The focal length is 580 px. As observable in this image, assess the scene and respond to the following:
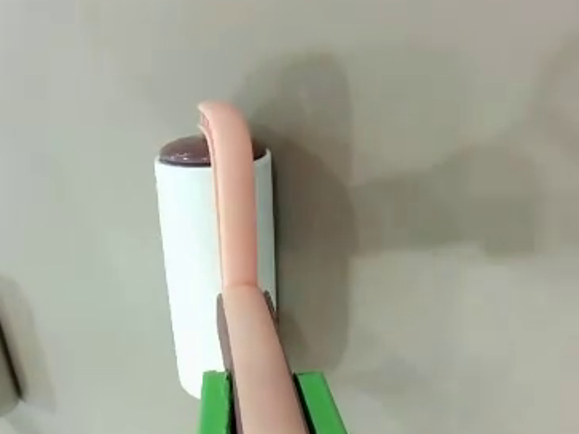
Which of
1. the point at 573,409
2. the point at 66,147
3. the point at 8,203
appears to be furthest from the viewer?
the point at 8,203

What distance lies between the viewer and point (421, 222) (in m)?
0.201

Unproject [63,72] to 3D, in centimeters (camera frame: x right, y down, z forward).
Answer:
(-13.0, -8.6, 31.1)

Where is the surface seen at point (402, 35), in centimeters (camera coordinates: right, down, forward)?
(3.8, -6.1, 18.5)

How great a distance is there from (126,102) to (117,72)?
17 millimetres

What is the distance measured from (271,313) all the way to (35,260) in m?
0.281

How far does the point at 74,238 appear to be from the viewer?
35.0 cm

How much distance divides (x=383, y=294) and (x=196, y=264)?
0.241 ft

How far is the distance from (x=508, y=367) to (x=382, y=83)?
111 millimetres

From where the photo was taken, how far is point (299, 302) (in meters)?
0.246

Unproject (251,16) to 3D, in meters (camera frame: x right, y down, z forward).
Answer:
(-0.015, -0.080, 0.221)

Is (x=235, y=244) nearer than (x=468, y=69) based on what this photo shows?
No

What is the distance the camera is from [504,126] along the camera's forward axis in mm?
173

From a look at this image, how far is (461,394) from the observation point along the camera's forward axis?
20.9 centimetres

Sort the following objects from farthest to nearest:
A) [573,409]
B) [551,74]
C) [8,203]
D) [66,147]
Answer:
[8,203]
[66,147]
[573,409]
[551,74]

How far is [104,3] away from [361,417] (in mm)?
237

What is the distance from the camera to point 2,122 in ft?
1.230

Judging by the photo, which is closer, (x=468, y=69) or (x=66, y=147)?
(x=468, y=69)

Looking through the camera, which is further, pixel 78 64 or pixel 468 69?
pixel 78 64

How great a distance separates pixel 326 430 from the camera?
0.127 meters

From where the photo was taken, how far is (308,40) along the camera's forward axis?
0.209 meters

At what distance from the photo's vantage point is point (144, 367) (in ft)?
1.120

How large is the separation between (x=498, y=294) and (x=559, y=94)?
0.071 meters
